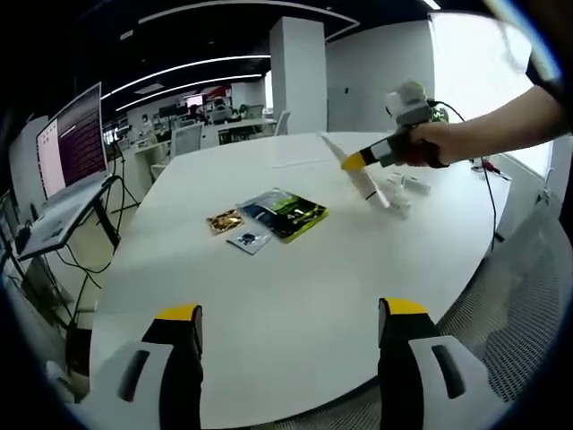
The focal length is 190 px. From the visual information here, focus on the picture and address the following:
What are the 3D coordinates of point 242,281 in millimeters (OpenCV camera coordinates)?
(-63, 88, 234)

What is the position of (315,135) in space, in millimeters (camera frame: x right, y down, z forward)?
(158, -494, 1107)

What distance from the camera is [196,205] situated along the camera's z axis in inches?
16.33

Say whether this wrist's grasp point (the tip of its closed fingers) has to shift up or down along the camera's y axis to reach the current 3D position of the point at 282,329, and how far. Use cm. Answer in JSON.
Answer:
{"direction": "down", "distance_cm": 7.2}

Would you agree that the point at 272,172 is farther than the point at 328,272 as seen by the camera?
Yes

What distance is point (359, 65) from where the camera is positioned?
8.049 ft

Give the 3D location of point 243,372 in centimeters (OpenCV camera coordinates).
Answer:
(-4.6, 15.4, 13.3)

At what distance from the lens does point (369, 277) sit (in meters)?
0.229

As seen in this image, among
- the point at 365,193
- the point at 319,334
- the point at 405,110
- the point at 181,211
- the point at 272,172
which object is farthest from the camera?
the point at 272,172

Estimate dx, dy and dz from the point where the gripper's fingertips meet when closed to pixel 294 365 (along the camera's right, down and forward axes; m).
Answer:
(0.006, 0.095, 0.017)

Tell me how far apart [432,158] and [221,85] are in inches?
268.43

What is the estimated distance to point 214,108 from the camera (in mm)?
3621

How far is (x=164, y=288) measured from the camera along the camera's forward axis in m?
0.216

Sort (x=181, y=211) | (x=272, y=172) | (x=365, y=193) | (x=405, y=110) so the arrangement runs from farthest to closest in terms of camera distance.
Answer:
(x=272, y=172), (x=181, y=211), (x=365, y=193), (x=405, y=110)

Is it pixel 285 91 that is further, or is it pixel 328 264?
pixel 285 91

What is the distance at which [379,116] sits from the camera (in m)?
2.568

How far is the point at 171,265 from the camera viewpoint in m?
0.254

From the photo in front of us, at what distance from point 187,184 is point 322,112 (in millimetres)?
2984

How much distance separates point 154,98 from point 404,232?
727.8cm

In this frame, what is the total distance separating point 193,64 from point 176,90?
5.192 feet

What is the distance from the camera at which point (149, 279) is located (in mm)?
226

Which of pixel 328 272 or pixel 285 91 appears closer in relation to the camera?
pixel 328 272

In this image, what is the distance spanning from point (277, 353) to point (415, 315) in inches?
5.59

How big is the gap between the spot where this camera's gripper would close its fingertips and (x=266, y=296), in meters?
0.105

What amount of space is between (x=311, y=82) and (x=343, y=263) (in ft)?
10.407

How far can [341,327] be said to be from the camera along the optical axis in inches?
6.84

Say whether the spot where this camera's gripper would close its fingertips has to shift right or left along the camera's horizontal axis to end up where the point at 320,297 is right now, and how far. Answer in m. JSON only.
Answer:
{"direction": "right", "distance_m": 0.039}
